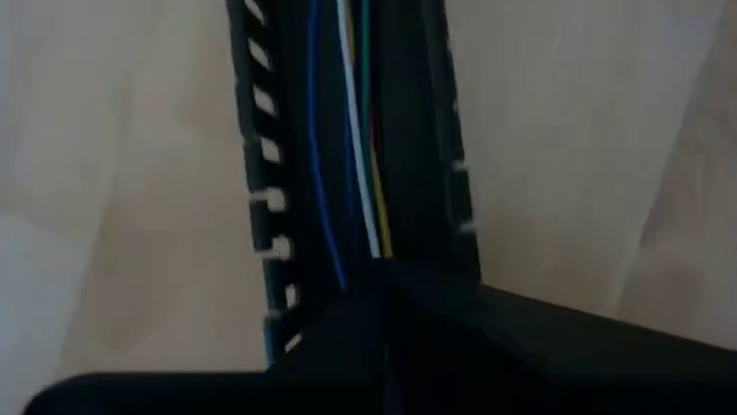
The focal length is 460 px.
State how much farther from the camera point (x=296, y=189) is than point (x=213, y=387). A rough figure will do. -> 11 cm
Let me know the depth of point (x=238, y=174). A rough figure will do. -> 15 cm
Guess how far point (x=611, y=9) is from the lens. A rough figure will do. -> 14 cm
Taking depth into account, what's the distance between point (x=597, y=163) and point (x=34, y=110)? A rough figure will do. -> 20 cm
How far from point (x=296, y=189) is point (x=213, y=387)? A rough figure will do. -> 12 cm
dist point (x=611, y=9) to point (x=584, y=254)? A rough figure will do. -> 7 cm
